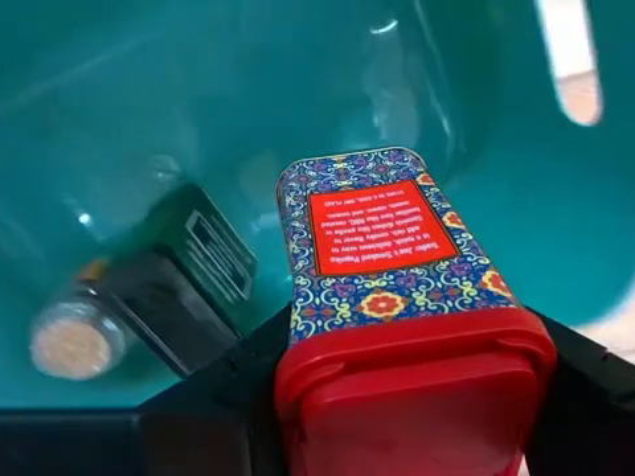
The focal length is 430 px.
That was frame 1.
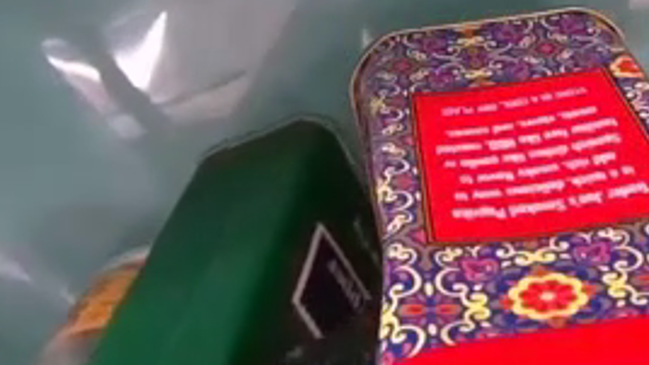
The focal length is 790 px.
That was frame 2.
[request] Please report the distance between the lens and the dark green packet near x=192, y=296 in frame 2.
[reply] 116 mm
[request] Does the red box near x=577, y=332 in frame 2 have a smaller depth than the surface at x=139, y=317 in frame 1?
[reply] yes
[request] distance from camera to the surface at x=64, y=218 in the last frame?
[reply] 186 mm
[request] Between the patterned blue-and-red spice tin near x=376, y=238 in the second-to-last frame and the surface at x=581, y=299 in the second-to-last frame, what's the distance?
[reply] 107 mm
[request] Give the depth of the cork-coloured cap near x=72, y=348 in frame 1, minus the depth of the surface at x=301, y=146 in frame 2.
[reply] 43 mm
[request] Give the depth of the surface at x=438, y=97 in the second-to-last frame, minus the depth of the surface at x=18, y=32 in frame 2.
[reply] 55 mm
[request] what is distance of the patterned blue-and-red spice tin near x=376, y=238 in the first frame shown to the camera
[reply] 87 mm
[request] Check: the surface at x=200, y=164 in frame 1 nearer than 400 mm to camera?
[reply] yes
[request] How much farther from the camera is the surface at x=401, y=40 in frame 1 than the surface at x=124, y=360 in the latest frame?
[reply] 100 mm
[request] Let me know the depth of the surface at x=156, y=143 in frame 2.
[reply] 171 mm
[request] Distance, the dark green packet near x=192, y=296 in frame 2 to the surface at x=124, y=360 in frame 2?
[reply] 12 mm
